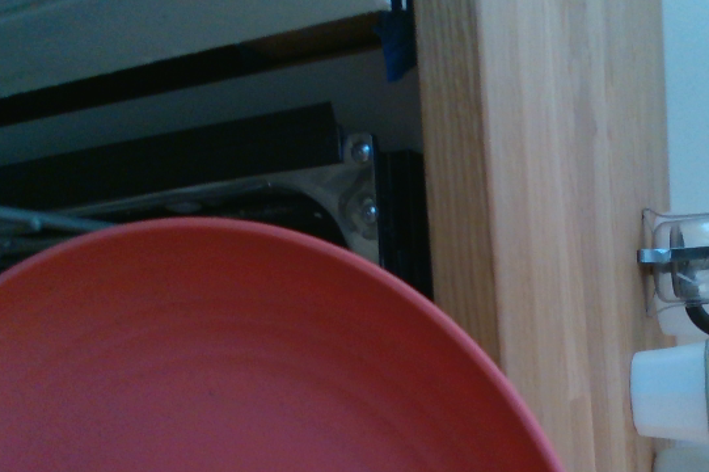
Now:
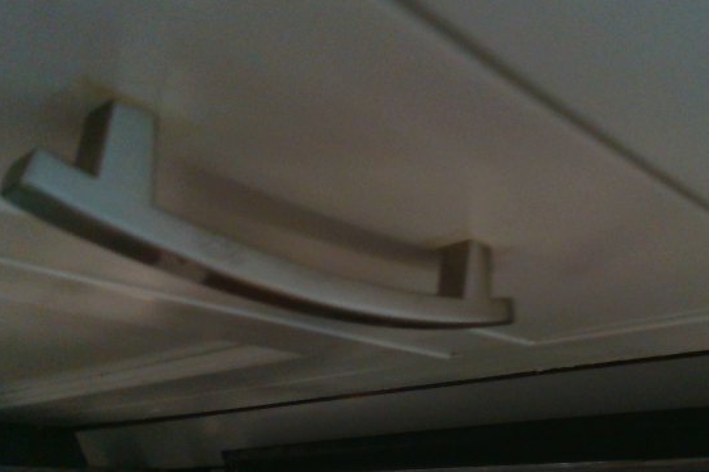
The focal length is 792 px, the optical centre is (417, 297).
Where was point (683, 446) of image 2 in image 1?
[126, 182]
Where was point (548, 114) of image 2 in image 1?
out of view
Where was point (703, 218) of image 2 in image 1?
out of view
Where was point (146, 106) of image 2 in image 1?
out of view
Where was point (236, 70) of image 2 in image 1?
out of view
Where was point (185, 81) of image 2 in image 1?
out of view
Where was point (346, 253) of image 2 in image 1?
out of view
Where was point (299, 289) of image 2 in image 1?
out of view
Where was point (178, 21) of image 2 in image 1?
out of view
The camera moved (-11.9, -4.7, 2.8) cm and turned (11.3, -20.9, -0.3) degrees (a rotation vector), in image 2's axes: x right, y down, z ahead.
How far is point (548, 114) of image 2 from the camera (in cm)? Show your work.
Same point in image 1: out of view, so can't triangulate
Estimated depth ≈ 14.3 cm
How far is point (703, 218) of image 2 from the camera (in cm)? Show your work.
Same point in image 1: out of view, so can't triangulate
Estimated depth ≈ 19.2 cm
